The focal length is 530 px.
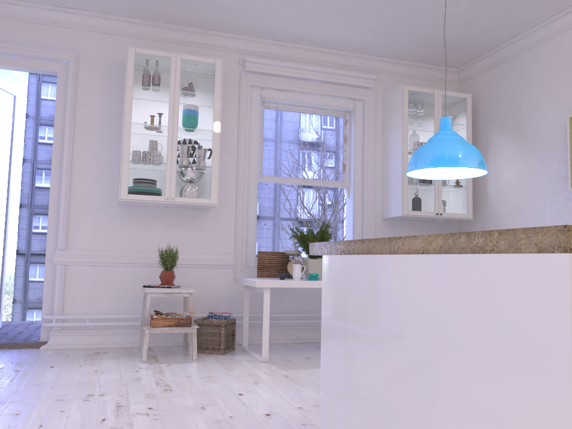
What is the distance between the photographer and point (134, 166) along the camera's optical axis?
14.4 ft

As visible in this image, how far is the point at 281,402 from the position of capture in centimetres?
293

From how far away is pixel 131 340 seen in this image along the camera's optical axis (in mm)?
4650

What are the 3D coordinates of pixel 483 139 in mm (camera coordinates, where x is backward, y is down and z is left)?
(-5491, -772, -2045)

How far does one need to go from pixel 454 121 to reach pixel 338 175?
1.30 meters

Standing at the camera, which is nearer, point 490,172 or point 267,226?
point 490,172

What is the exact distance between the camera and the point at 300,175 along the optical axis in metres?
5.44

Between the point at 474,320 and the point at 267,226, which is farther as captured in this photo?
the point at 267,226

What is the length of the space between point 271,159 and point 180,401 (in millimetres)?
2949

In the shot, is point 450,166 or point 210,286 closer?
point 450,166

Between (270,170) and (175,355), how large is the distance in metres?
2.03

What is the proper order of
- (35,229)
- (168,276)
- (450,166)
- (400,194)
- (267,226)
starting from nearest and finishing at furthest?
1. (450,166)
2. (168,276)
3. (400,194)
4. (35,229)
5. (267,226)

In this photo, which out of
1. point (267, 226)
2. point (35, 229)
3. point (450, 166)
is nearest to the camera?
point (450, 166)

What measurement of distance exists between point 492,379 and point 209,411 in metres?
2.01

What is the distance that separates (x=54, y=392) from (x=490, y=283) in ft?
9.15

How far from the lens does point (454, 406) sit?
3.57 feet

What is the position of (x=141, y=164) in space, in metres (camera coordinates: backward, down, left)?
(-4.42, -0.42, 1.21)

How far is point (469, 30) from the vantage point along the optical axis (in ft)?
16.0

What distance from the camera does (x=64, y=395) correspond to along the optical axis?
9.73ft

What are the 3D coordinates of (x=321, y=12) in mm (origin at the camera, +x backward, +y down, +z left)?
(-4617, -1755, -313)

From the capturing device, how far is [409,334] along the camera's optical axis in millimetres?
1264

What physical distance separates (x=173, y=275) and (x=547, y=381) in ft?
12.2

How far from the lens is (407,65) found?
5.70 m
